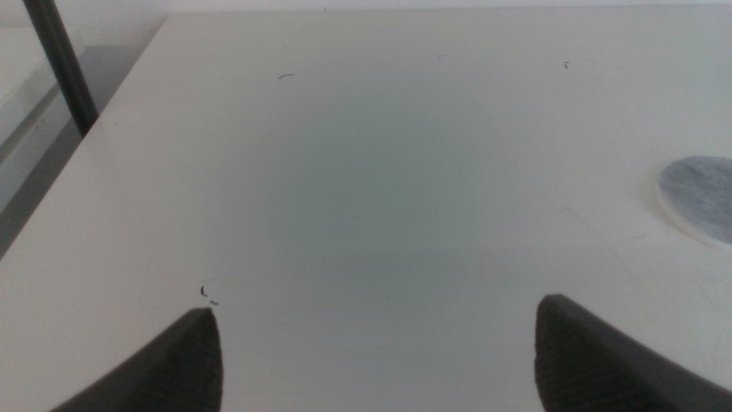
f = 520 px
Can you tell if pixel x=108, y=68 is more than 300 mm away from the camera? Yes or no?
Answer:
Yes.
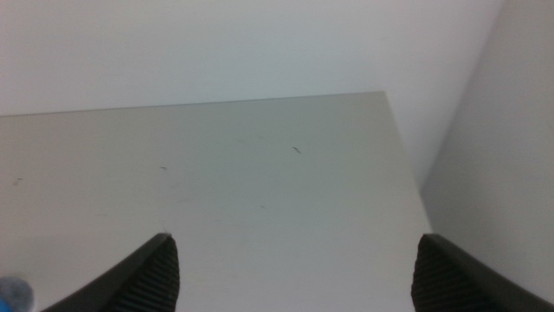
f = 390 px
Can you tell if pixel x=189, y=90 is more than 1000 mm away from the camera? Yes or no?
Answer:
No.
